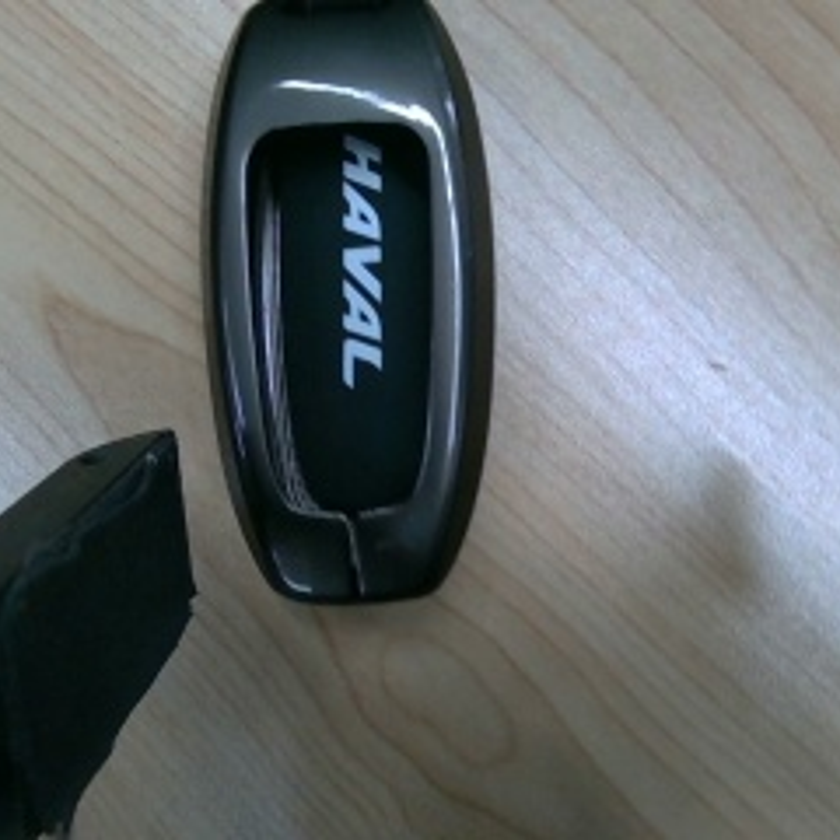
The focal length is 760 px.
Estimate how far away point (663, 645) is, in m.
0.117
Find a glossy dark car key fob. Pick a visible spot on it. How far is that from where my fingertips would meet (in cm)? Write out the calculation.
Where the fingertips would meet: at (514, 463), depth ≈ 11.2 cm
Glossy dark car key fob: at (348, 281), depth ≈ 11.3 cm
Forward = object depth − fingertip depth = 11.3 − 11.2 = 0.1 cm
Right of the fingertips ≈ -2.4 cm
Down from the fingertips ≈ -2.7 cm
Total distance = √(forward² + right² + down²) = √(0.1² + (-2.4)² + (-2.7)²) = 3.6 cm
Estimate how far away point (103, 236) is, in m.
0.124
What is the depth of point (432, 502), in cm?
10.5
